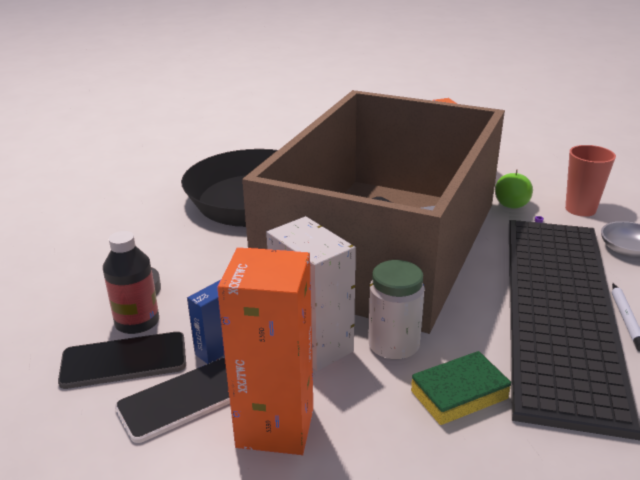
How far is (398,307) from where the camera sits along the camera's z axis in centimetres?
77.1

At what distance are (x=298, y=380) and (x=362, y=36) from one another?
168.6 cm

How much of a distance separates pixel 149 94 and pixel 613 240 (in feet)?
3.74

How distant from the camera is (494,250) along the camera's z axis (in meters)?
1.03

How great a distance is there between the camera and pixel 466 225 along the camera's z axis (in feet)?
3.12

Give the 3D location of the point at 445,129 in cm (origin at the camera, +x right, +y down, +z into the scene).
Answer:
(20.7, -18.2, 111.2)

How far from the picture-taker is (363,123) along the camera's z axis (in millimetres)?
1169

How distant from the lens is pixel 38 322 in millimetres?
891

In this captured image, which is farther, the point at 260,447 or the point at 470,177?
the point at 470,177

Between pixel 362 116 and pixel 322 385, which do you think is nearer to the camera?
pixel 322 385

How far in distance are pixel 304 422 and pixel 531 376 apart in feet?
0.89

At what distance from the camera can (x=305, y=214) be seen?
0.85m

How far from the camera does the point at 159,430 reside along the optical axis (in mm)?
717

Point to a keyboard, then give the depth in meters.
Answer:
(565, 334), 0.834 meters

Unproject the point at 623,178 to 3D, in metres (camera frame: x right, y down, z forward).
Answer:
(0.557, -0.113, 1.238)

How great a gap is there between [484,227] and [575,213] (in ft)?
0.53

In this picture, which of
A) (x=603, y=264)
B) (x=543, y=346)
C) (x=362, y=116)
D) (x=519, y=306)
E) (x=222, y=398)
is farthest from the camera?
(x=362, y=116)

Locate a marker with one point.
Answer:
(627, 315)

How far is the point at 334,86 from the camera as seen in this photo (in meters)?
1.71
